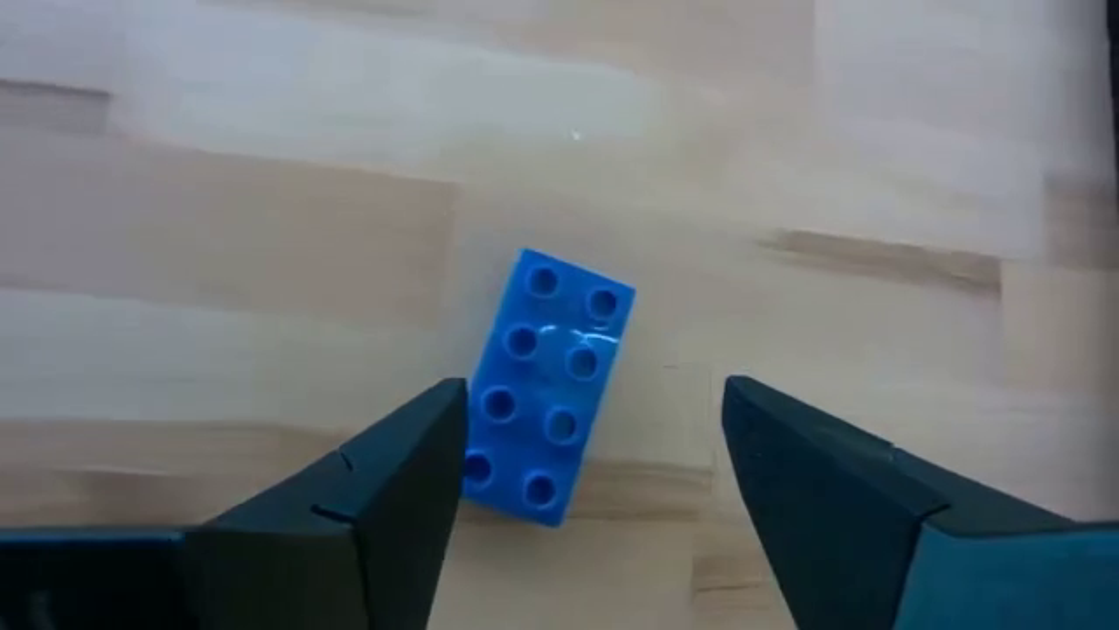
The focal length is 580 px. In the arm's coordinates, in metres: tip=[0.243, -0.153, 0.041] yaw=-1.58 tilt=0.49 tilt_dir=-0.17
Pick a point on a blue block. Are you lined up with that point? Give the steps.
Blue block: at (551, 385)
Going straight down, the gripper lands at: (585, 403)
Error right in the picture ≈ -0.009 m
Error up in the picture ≈ 0.004 m
Picture right, in the arm's axes = (cos(yaw), sin(yaw)) = (cos(-1.58), sin(-1.58)) = (-0.009, -1.000)
Picture up, in the arm's axes = (-sin(yaw), cos(yaw)) = (1.000, -0.009)
Move = error right × picture right + error up × picture up = -0.009 × (-0.009, -1.000) + 0.004 × (1.000, -0.009) = (0.004, 0.009) m
Goal = tip + move = (0.243, -0.153) + (0.004, 0.009) = (0.247, -0.144) m
Distance to move = √(0.004² + 0.009²) = 0.010 m
Lined up (within 0.02 m)? 0.010 < 0.02, so yes
